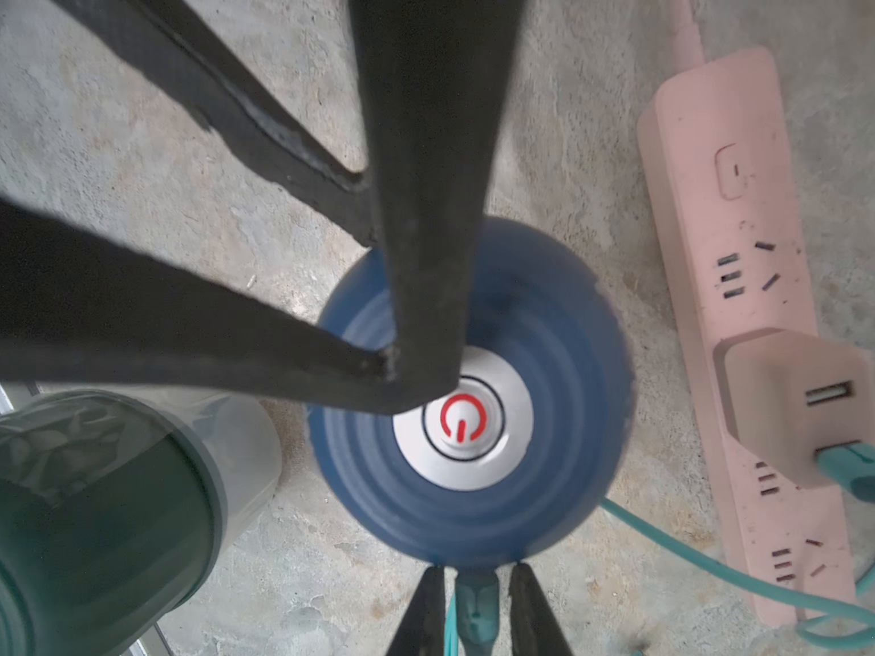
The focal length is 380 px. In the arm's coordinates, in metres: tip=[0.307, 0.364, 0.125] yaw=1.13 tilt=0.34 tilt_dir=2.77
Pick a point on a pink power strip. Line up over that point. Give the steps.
Pink power strip: at (711, 129)
Going straight down, the gripper lands at: (478, 582)
Error right in the image ≈ 0.087 m
Error up in the image ≈ 0.129 m
Image right, in the arm's axes = (cos(yaw), sin(yaw)) = (cos(1.13), sin(1.13)) = (0.427, 0.904)
Image up, in the arm's axes = (-sin(yaw), cos(yaw)) = (-0.904, 0.427)
Move = error right · image right + error up · image up = 0.087 · (0.427, 0.904) + 0.129 · (-0.904, 0.427) = (-0.079, 0.134) m
Goal = tip + move = (0.307, 0.364) + (-0.079, 0.134) = (0.228, 0.498) m
Length of the move = √((-0.079)² + 0.134²) = 0.156 m
Already lined up (within 0.02 m)? 0.156 ≥ 0.02, so no
